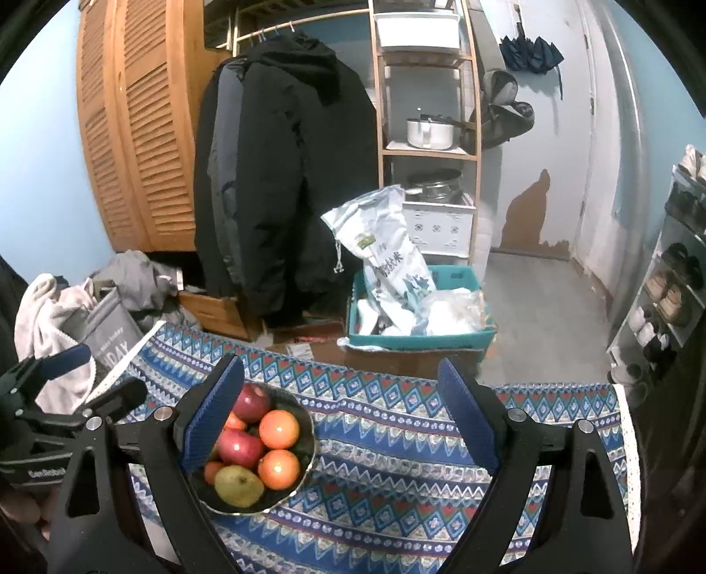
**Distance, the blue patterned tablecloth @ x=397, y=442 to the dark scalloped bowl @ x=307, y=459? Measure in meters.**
roughly 0.143 meters

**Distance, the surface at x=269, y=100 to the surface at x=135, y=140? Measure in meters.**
roughly 0.569 meters

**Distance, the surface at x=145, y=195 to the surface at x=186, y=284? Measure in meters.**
roughly 0.439 meters

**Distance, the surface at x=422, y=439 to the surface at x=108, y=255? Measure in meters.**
roughly 1.487 meters

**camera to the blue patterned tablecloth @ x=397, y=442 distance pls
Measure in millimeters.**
It's roughly 369 millimeters from the lens.

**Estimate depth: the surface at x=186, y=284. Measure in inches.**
42.0 inches.

